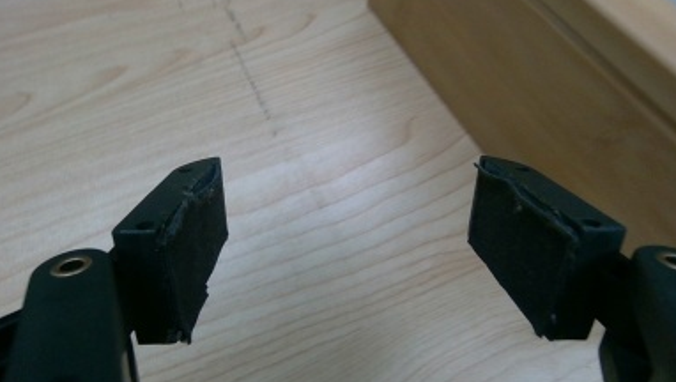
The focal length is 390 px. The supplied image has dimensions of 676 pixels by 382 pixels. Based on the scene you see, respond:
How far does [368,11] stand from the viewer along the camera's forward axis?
0.246 meters

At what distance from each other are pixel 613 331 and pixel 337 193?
125 mm

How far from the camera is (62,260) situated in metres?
0.068

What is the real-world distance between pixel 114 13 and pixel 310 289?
20.9cm

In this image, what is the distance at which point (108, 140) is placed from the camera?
0.188 m

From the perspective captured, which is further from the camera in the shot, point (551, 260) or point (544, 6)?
point (544, 6)

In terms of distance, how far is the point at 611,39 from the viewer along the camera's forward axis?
0.406ft

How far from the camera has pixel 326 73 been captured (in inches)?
8.62

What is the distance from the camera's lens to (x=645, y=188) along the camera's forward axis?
0.132m

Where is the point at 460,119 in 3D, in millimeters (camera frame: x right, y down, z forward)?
(65, -38, 206)

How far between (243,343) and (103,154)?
11.6 centimetres

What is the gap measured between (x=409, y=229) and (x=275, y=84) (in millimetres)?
108

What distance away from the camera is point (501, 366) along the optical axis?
0.152m

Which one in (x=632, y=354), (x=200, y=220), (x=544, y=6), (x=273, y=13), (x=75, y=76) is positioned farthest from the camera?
(x=273, y=13)

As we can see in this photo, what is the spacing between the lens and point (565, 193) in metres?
0.085

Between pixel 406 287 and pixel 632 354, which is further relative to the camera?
pixel 406 287

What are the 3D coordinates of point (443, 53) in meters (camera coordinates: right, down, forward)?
(0.054, -0.070, 0.199)

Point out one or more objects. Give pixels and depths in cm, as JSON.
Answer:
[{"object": "box wall", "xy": [524, 78], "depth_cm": 15.9}]
